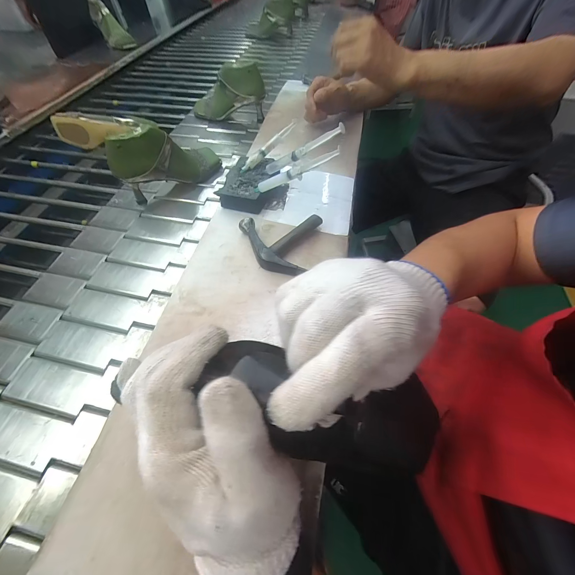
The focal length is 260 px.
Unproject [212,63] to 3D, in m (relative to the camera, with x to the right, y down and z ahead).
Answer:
(-0.322, -0.964, 1.114)

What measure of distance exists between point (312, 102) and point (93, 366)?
2.234 feet

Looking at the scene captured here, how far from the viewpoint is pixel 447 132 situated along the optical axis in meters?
0.72

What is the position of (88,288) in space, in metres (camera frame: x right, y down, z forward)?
(-0.356, 0.002, 0.464)

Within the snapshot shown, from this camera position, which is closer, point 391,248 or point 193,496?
point 193,496

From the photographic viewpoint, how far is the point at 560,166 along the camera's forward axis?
1048mm

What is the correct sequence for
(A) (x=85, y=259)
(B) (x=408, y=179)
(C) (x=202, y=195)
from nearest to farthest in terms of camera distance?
(A) (x=85, y=259)
(C) (x=202, y=195)
(B) (x=408, y=179)

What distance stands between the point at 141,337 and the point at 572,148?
1609 millimetres

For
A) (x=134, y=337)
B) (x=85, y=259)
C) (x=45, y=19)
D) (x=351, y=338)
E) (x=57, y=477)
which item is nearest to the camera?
(x=351, y=338)

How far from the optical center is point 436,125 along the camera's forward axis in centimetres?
73.4

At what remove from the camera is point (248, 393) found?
0.449 ft

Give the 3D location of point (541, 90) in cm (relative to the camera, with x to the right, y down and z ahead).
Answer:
(43.2, -33.5, 44.1)

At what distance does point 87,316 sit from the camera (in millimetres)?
431

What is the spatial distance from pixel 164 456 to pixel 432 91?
0.62m

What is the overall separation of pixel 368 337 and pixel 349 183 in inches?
18.77

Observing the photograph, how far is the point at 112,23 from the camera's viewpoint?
1092 mm

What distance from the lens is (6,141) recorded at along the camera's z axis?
2.384 ft

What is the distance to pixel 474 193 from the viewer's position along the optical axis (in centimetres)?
72.6

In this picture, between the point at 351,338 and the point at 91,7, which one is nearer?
the point at 351,338

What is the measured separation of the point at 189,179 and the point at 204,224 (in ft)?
0.47

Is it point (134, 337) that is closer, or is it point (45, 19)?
point (134, 337)

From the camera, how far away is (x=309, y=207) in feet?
1.62

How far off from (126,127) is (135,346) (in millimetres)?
629
